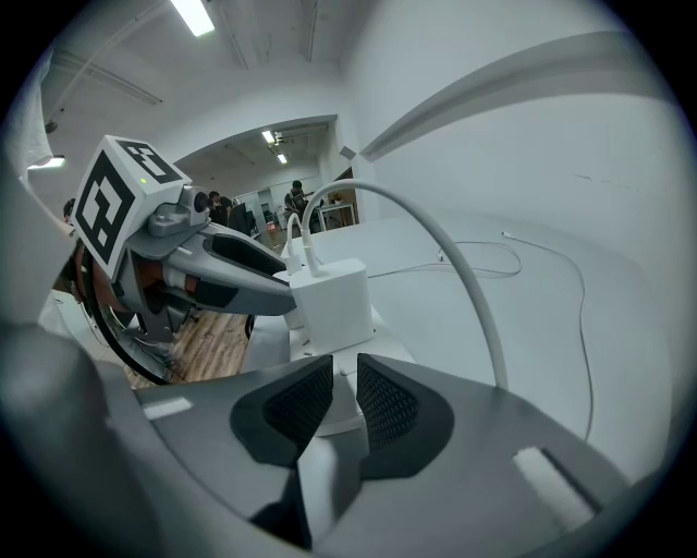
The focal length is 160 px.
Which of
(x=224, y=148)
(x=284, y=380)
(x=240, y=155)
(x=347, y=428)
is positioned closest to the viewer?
(x=284, y=380)

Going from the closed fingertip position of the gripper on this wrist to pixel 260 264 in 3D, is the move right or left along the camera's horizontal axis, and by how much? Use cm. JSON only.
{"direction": "left", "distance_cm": 8.2}

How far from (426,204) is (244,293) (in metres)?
1.57

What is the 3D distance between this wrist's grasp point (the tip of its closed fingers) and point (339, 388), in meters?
0.04

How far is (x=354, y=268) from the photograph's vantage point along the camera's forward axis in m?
0.12

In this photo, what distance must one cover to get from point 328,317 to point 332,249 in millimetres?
394

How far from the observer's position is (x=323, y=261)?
415mm

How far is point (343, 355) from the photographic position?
134 millimetres

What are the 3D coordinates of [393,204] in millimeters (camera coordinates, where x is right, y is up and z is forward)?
(559, 910, 1927)

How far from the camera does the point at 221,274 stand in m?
0.09

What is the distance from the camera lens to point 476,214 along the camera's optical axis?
664 mm

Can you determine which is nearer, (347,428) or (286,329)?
(347,428)

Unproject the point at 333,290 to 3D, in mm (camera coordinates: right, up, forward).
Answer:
(-11, -10, 113)

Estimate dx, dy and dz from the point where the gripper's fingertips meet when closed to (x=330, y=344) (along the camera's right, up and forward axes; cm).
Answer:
(-0.9, -0.5, 2.6)

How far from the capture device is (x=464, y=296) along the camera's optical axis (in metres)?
0.20

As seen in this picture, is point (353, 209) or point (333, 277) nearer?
point (333, 277)

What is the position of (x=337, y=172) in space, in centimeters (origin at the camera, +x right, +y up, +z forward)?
(-31.4, 264.9, 376.3)

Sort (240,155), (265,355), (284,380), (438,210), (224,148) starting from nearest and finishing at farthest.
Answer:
(284,380)
(265,355)
(438,210)
(224,148)
(240,155)

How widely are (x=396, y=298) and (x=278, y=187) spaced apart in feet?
18.89

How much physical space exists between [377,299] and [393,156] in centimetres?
196.0

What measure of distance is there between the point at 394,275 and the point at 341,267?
0.19 meters

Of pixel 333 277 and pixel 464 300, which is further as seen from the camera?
pixel 464 300

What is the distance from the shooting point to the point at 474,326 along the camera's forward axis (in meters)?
0.15

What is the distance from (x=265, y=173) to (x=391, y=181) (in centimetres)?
471.2

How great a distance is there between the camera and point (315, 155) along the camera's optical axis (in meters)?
4.54

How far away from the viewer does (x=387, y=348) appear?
136 mm

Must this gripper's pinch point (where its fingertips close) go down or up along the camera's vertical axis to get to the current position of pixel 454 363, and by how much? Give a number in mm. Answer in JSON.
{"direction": "down", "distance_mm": 27}
